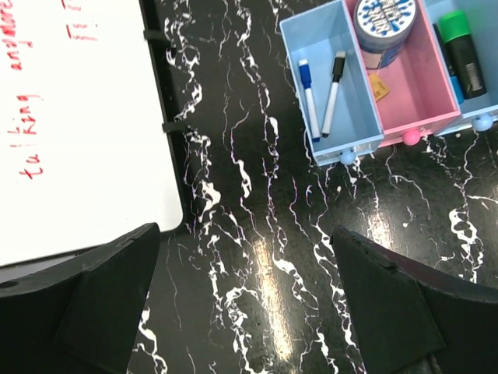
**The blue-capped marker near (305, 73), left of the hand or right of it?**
right

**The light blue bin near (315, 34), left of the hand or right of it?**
right

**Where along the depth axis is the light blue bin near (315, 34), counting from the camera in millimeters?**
389 millimeters

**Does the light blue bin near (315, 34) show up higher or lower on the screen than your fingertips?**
higher

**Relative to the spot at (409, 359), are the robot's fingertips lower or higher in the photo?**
higher

